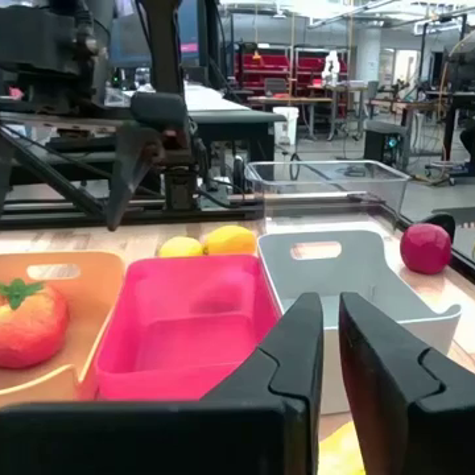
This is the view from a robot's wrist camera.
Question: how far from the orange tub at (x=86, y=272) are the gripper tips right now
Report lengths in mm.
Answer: Around 355 mm.

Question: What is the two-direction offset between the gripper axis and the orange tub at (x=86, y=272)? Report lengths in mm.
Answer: 202 mm to the left, 113 mm down.

